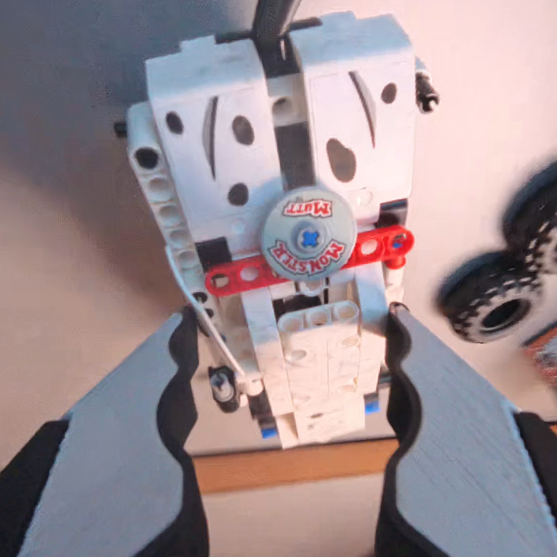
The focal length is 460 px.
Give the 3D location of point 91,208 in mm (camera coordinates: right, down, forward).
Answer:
(-72, -24, 190)

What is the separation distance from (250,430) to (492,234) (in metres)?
0.208

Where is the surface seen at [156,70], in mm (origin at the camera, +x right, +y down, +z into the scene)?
(-25, -42, 108)

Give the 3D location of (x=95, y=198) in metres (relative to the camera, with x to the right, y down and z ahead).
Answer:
(-0.070, -0.028, 0.188)

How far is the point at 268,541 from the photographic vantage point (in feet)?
1.447

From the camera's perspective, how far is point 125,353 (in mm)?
247

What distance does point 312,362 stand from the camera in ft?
0.472

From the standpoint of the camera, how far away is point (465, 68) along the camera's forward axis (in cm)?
18.9

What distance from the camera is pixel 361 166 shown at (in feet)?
0.375

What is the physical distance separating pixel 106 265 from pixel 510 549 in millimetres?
188

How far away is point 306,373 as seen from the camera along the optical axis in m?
0.147

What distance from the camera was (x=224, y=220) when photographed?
0.117m

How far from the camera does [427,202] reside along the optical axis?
0.228 meters

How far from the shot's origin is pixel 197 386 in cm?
27.9
